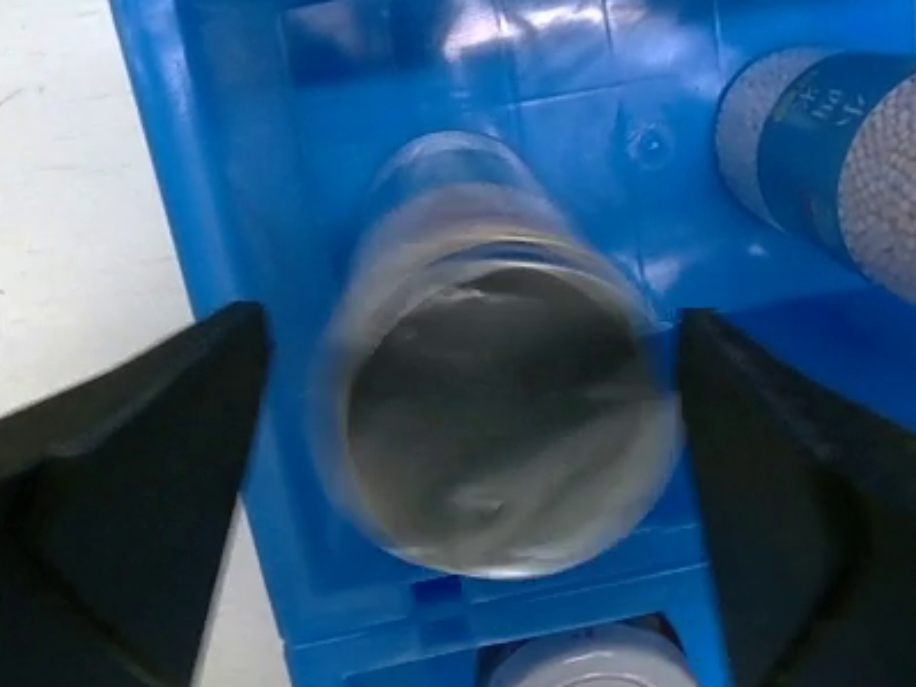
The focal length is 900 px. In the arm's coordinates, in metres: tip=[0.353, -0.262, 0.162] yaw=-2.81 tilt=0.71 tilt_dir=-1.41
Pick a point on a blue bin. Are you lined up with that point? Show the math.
Blue bin: at (175, 125)
Spot straight below the gripper: (464, 318)
Gap right in the picture ~ -0.053 m
Gap up in the picture ~ 0.031 m
Picture right, in the arm's axes = (cos(yaw), sin(yaw)) = (cos(-2.81), sin(-2.81)) = (-0.946, -0.326)
Picture up, in the arm's axes = (-sin(yaw), cos(yaw)) = (0.326, -0.946)
Move = gap right * picture right + gap up * picture up = -0.053 * (-0.946, -0.326) + 0.031 * (0.326, -0.946) = (0.060, -0.012) m
Target = tip + move = (0.353, -0.262) + (0.060, -0.012) = (0.413, -0.274) m
Distance to move = sqrt(0.060**2 + (-0.012)**2) = 0.061 m
Lined up (within 0.02 m)? 0.061 >= 0.02, so no
